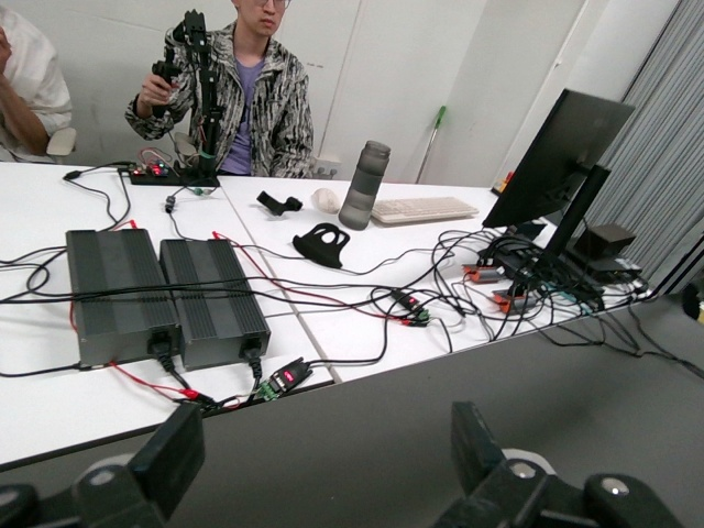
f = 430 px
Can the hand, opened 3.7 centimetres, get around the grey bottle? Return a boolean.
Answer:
false
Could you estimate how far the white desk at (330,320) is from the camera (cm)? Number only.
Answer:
76.9
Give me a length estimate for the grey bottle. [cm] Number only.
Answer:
22.0
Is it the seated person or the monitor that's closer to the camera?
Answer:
monitor
